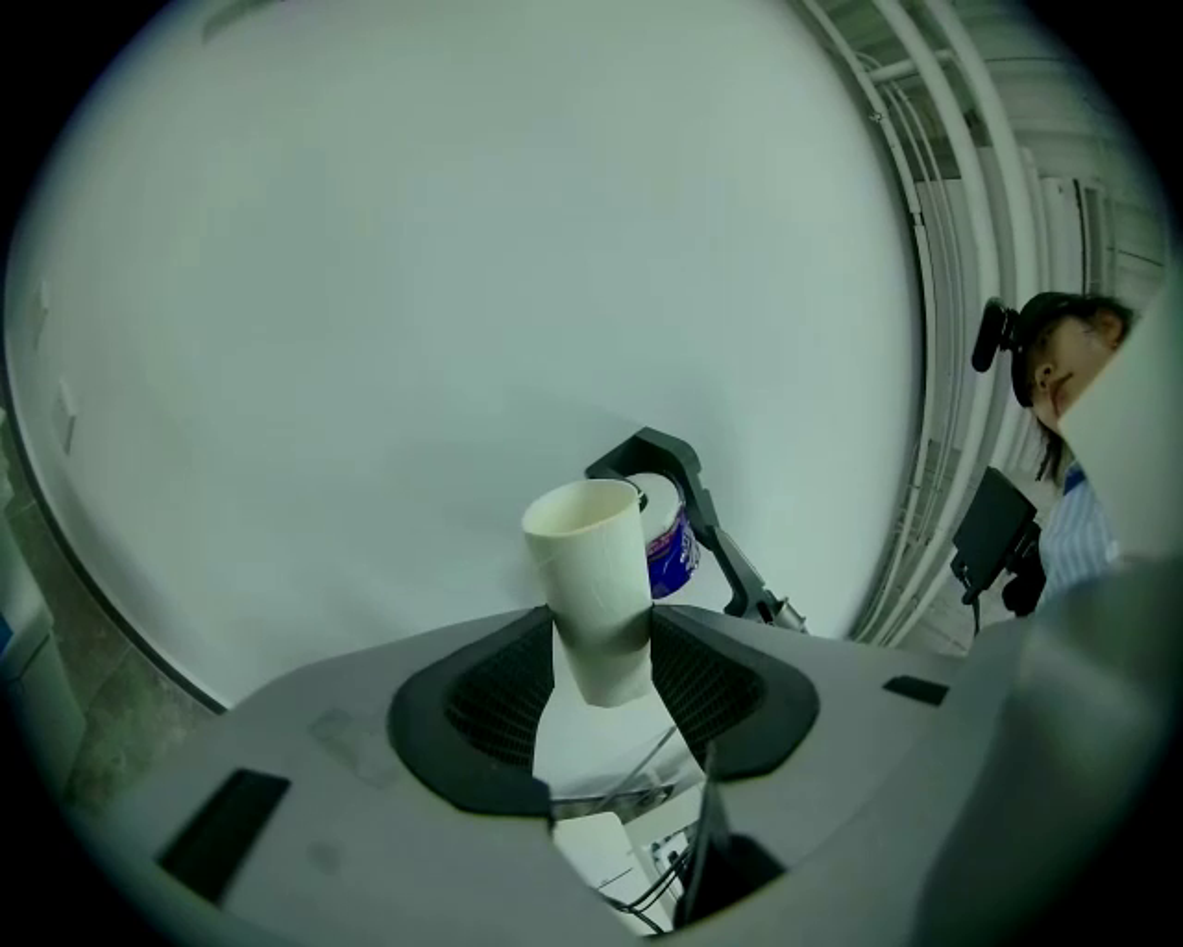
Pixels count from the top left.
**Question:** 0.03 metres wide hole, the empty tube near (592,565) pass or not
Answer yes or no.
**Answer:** no

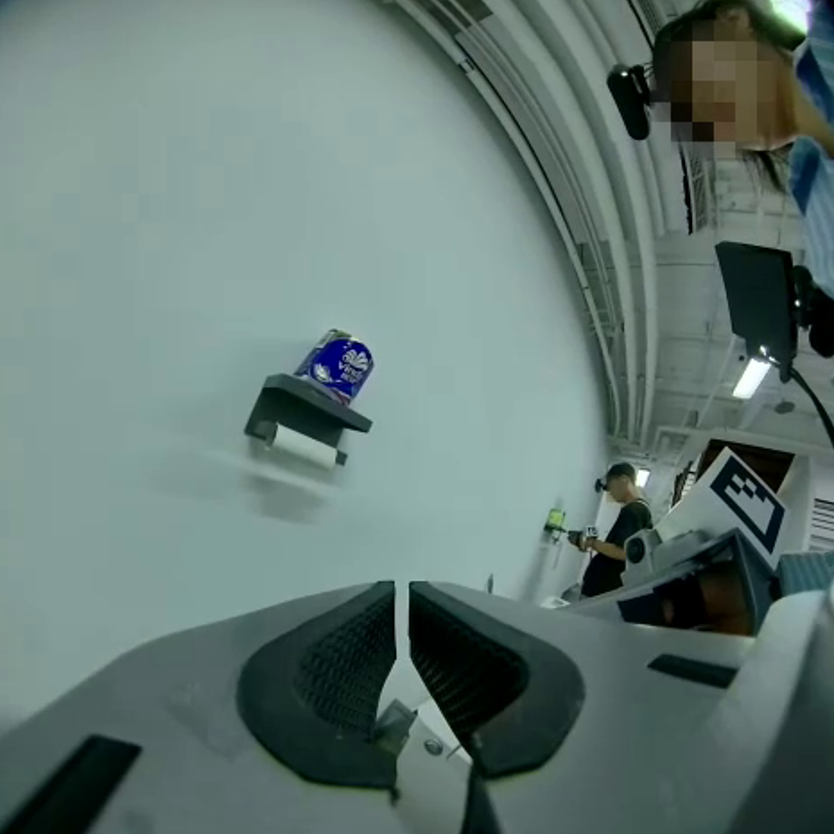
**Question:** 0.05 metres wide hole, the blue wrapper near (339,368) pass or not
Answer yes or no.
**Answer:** no

